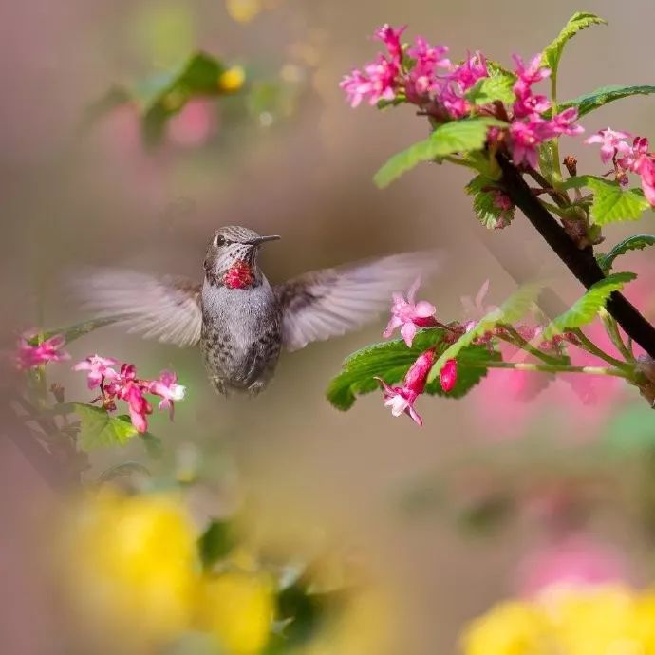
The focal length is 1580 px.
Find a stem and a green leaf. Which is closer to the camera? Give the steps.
Stem: at (551, 367), depth ~ 41.9 cm
Green leaf: at (399, 365), depth ~ 47.5 cm
Comparison: 41.9 < 47.5
Closer to the camera: stem
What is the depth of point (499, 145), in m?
0.390
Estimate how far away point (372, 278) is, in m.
0.632
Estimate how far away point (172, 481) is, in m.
0.708
